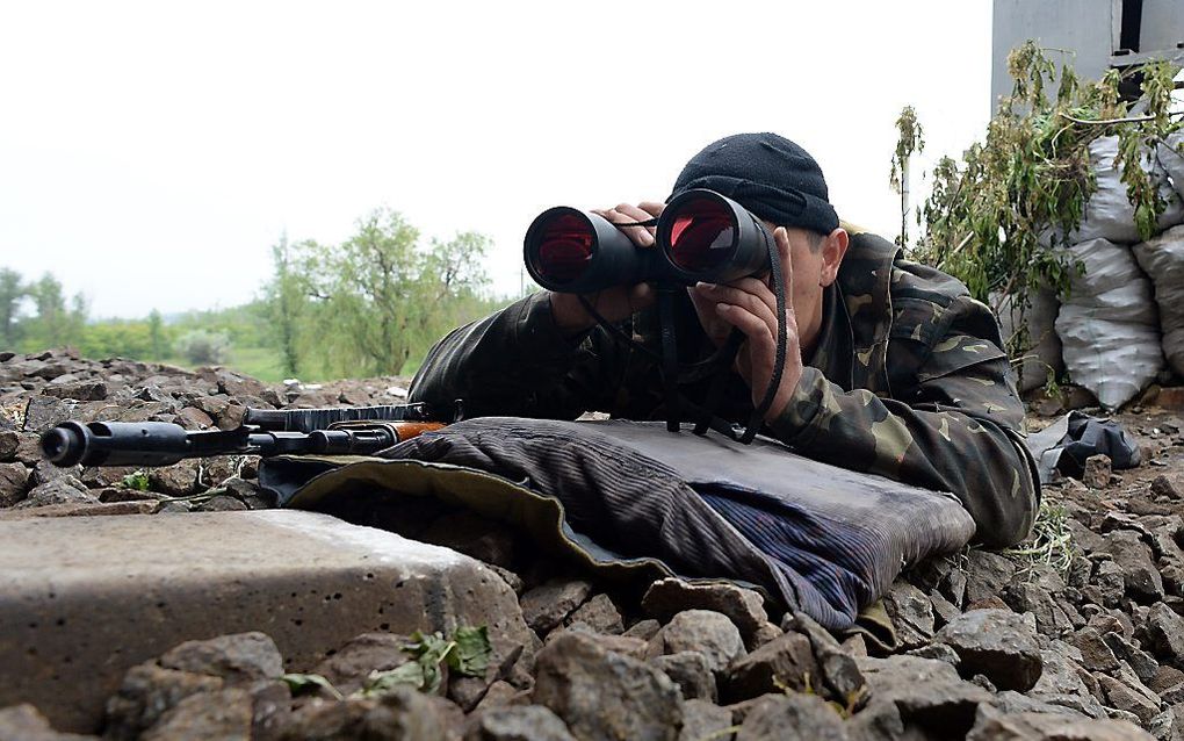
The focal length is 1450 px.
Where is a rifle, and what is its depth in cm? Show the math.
Position in the image: (244, 438)
Endpoints: (42, 448), (457, 416)
Span in pixels = √((457 - 42)² + (448 - 416)²) = 416 px
Real span ≈ 34.3 cm
Depth = focal length · real span / span in pixels = 1450 · 34.3 / 416 = 119.6 cm
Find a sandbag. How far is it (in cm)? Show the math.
Position in the image: (1110, 325)
Endpoints: (1102, 239), (1118, 407)
Span in pixels = √((1118 - 1102)² + (407 - 239)²) = 169 px
Real span ≈ 39.8 cm
Depth = focal length · real span / span in pixels = 1450 · 39.8 / 169 = 341.5 cm
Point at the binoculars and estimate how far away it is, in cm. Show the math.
Position in the image: (671, 258)
Endpoints: (525, 254), (771, 238)
Span in pixels = √((771 - 525)² + (254 - 238)²) = 247 px
Real span ≈ 21.4 cm
Depth = focal length · real span / span in pixels = 1450 · 21.4 / 247 = 125.6 cm
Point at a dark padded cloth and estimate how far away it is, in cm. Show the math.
Position in the image: (717, 503)
Endpoints: (387, 451), (959, 546)
Span in pixels = √((959 - 387)² + (546 - 451)²) = 580 px
Real span ≈ 46.1 cm
Depth = focal length · real span / span in pixels = 1450 · 46.1 / 580 = 115.2 cm
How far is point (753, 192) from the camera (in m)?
1.368
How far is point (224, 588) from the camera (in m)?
0.894
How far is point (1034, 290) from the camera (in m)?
3.536
